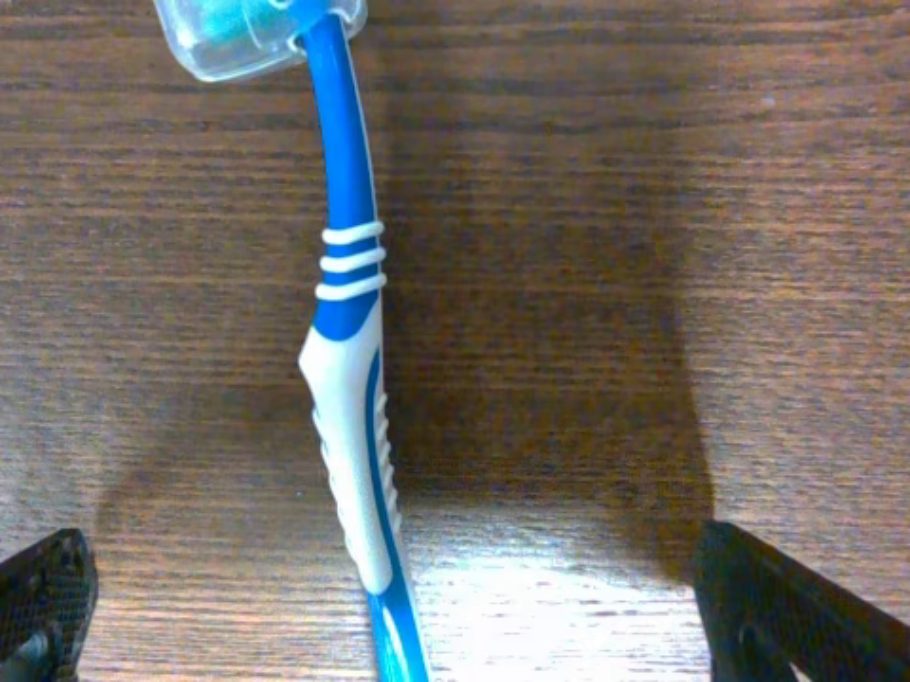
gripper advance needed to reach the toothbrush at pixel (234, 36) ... 0.010 m.
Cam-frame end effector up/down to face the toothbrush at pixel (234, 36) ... Up.
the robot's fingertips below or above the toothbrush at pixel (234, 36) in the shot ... Below.
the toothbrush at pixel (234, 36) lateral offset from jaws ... Left: 0.017 m.
